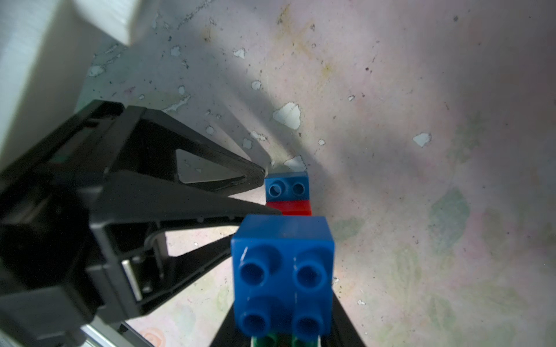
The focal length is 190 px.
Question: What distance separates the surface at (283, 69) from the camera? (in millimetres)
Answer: The depth is 145 mm.

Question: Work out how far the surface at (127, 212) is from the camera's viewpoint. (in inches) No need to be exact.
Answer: Maybe 3 in.

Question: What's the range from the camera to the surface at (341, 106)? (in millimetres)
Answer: The camera is 147 mm from the surface at (341, 106).

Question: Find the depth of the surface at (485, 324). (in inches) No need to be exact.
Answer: That's 7 in.

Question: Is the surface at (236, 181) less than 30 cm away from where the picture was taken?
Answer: yes

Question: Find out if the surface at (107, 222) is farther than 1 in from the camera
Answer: yes

